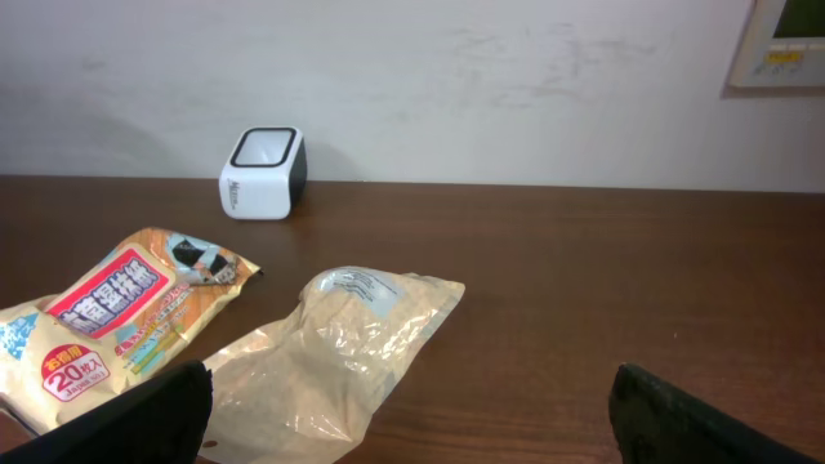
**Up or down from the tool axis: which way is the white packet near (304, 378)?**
It's down.

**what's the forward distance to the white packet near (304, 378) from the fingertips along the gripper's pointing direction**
I'd say 14.4 centimeters.

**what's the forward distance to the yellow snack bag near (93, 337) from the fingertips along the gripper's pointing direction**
I'd say 16.8 centimeters.

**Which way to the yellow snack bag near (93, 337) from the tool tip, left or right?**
left

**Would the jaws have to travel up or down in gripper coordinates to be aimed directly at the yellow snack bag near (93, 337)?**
Go down.

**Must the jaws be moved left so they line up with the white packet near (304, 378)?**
yes

